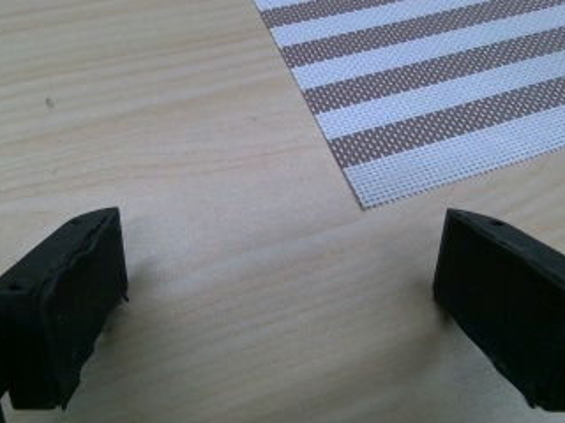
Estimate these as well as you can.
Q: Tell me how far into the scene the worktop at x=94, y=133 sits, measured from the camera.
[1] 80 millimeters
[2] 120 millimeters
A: 2
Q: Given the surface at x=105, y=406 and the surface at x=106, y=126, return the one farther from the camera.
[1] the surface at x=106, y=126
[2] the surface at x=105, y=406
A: 1
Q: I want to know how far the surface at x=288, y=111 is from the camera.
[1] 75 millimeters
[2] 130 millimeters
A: 2
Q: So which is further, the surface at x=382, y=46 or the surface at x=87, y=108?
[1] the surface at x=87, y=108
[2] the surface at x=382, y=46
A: 2
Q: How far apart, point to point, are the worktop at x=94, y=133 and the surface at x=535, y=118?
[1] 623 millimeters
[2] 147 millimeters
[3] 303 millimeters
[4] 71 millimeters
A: 2
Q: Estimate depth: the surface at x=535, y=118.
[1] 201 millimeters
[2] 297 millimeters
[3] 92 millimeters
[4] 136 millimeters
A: 4
